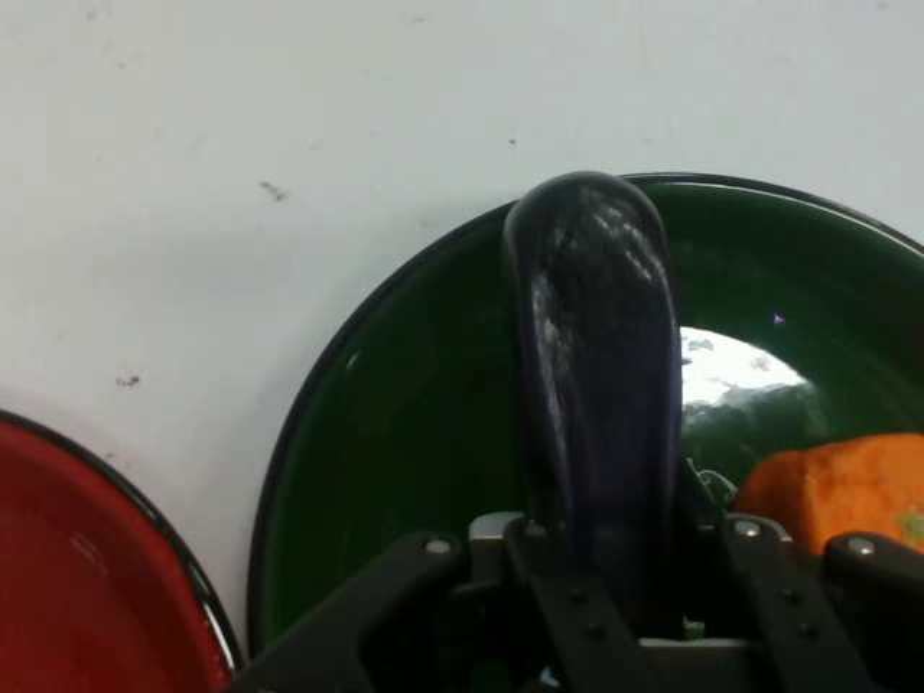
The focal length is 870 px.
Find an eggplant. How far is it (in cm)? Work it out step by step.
Position in the image: (599, 390)
Edge pixels: (574, 174), (638, 607)
Size in the image = √((638 − 574)² + (607 − 174)²) = 438 px
Physical size ≈ 7.9 cm
Depth = focal length × physical size ÷ size in the image = 870 × 7.9 ÷ 438 = 15.7 cm
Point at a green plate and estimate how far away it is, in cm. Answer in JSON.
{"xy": [389, 435], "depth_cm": 25.2}
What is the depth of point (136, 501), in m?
0.232
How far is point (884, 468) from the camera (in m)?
0.211
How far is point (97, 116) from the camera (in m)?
0.320
